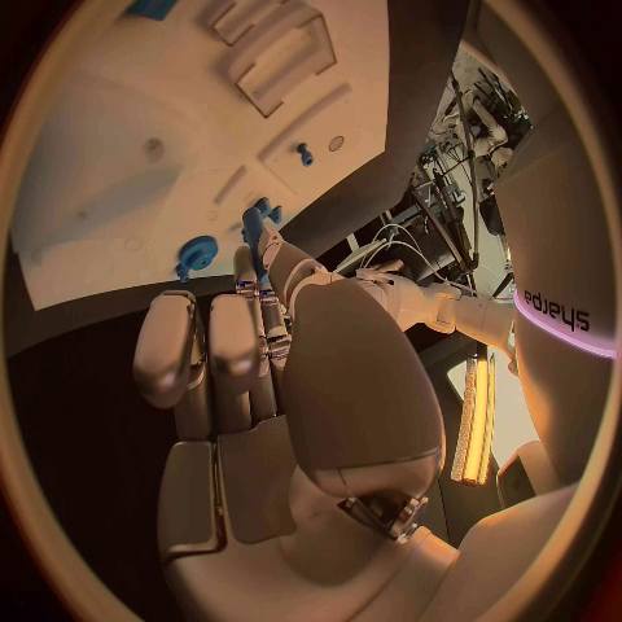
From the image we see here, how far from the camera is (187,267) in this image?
0.225 metres

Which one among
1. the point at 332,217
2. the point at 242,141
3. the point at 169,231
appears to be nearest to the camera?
the point at 242,141

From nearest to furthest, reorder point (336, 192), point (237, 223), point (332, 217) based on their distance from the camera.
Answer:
point (237, 223)
point (336, 192)
point (332, 217)

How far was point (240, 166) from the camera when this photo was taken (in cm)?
15.3

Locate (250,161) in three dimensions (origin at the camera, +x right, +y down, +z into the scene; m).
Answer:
(-0.059, -0.127, 0.154)

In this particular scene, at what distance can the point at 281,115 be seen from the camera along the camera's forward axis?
122mm

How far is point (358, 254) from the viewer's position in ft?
5.028

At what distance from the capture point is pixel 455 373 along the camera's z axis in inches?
68.05

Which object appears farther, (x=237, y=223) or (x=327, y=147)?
(x=237, y=223)

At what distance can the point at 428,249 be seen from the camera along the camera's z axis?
3.954ft

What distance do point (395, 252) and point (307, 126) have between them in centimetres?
159.3

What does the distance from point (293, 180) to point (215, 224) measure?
0.118 metres

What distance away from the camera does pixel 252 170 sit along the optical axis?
0.164 m

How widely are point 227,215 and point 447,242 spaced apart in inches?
28.96

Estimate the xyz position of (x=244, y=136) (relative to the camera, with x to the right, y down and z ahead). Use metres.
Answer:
(-0.057, -0.128, 0.124)

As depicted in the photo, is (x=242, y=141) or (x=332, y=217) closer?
(x=242, y=141)

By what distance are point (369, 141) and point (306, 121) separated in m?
0.132

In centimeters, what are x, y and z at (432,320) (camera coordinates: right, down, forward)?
(33.3, 2.1, 39.1)

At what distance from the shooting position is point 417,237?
1.254 metres

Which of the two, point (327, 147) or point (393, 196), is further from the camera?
point (393, 196)

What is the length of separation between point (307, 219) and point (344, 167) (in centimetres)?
14.2

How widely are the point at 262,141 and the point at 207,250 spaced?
0.149m

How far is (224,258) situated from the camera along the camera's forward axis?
1.022ft
